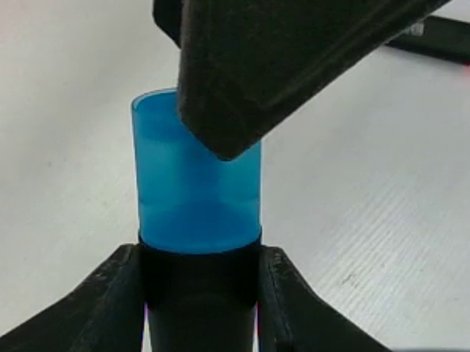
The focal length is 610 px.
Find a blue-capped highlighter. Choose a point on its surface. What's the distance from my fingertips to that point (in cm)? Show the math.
Where the fingertips would meet: pixel (199, 260), depth ≈ 14.9 cm
Blue-capped highlighter: pixel (196, 186), depth ≈ 12.0 cm
Ahead = object depth − fingertip depth = 12.0 − 14.9 = -2.9 cm
Right of the fingertips ≈ 0.1 cm
Down from the fingertips ≈ -1.8 cm
Straight-line distance = √(ahead² + right² + down²) = √((-2.9)² + 0.1² + (-1.8)²) = 3.4 cm
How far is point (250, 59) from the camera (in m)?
0.088
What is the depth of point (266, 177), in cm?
36.7
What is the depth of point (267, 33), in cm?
8.6
